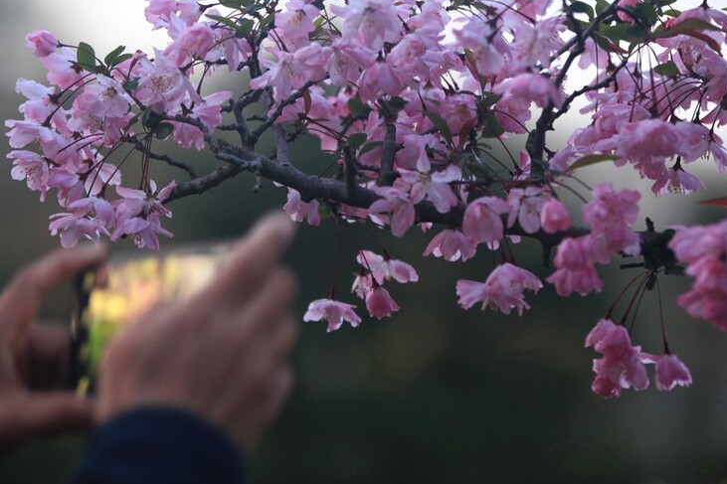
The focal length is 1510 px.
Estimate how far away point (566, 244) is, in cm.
108.8
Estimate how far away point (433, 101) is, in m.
1.262
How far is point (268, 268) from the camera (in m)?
0.800
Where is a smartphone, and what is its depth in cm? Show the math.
Location: (131, 297)
Opposite edges: (69, 354), (229, 242)
Span in the image = √((229 - 69)² + (354 - 242)²) = 195 px
Physical span ≈ 11.0 cm
Distance from the camera = focal length × physical span / span in the image = 1510 × 11.0 / 195 = 85.2 cm
